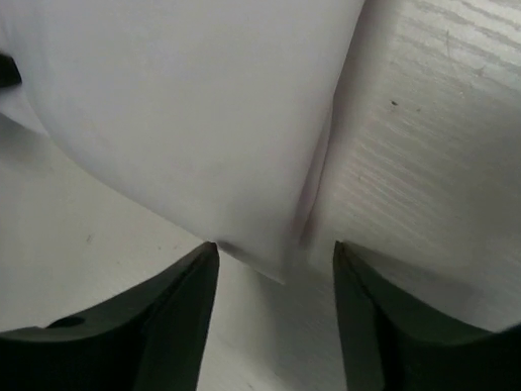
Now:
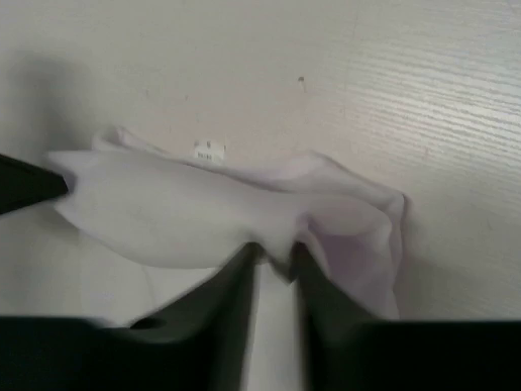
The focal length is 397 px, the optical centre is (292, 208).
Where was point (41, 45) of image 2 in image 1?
out of view
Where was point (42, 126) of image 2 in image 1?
out of view
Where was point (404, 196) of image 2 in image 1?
out of view
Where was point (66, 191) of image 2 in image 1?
moved
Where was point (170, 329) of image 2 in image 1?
on the gripper
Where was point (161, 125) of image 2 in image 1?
out of view
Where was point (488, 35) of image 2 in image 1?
out of view
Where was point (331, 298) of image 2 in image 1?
on the gripper
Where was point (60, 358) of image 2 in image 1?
on the gripper
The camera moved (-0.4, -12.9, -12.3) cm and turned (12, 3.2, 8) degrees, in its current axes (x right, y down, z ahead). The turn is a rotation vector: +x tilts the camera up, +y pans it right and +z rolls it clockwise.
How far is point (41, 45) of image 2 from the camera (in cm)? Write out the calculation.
Same point in image 1: out of view, so can't triangulate
Estimated depth ≈ 33.8 cm
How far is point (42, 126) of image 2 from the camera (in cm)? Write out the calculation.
Same point in image 1: out of view, so can't triangulate
Estimated depth ≈ 34.8 cm
